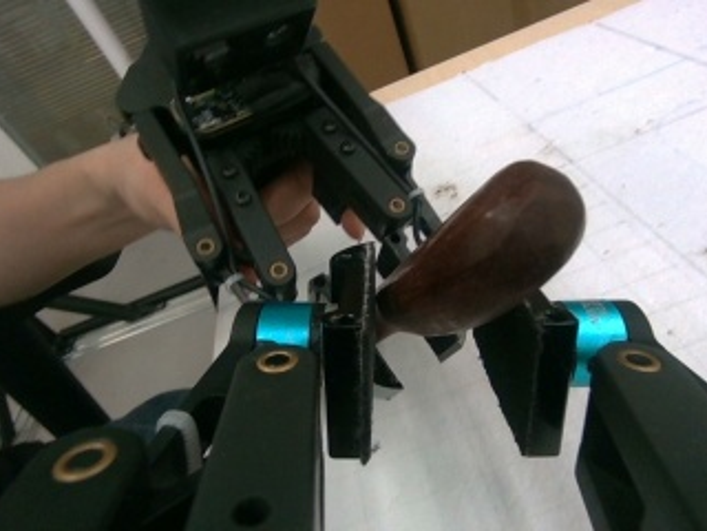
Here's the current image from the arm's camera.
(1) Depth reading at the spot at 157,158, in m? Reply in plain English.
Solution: Roughly 0.159 metres from the viewpoint.
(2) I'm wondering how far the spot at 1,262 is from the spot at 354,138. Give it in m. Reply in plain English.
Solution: About 0.283 metres.
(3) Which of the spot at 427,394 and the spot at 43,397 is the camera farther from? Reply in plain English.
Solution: It would be the spot at 43,397.
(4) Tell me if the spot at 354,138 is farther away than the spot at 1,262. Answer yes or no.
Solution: No
